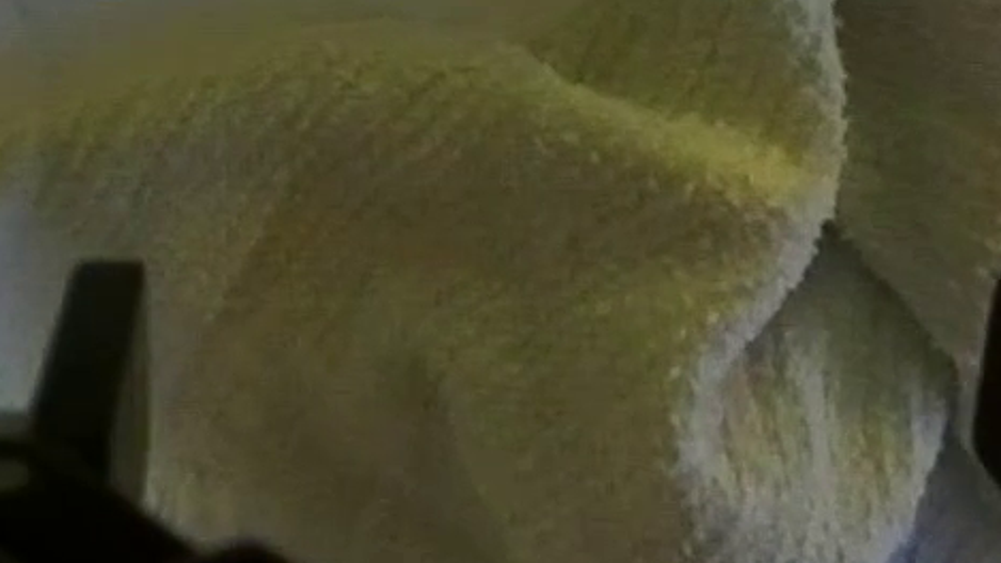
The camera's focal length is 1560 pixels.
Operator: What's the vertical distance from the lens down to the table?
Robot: Approximately 246 mm.
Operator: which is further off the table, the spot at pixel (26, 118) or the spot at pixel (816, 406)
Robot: The spot at pixel (816, 406).
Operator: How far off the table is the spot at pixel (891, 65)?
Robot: Approximately 34 mm.
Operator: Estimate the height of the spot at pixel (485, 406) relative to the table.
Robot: Approximately 26 mm.
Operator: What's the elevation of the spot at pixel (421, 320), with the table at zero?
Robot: Approximately 16 mm.
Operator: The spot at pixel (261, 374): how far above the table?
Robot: Approximately 0 mm.
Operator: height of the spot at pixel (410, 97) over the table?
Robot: Approximately 16 mm.
